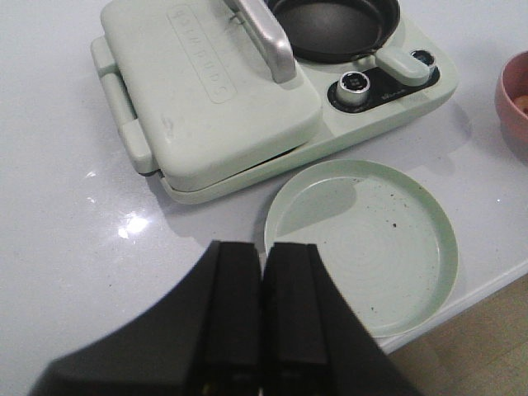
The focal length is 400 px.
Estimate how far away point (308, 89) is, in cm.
38.4
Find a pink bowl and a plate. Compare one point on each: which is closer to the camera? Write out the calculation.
Pink bowl: at (512, 86), depth ≈ 48.4 cm
Plate: at (382, 234), depth ≈ 41.3 cm
Depths: 41.3 < 48.4
Answer: plate
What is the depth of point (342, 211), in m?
0.427
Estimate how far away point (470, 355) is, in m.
1.078
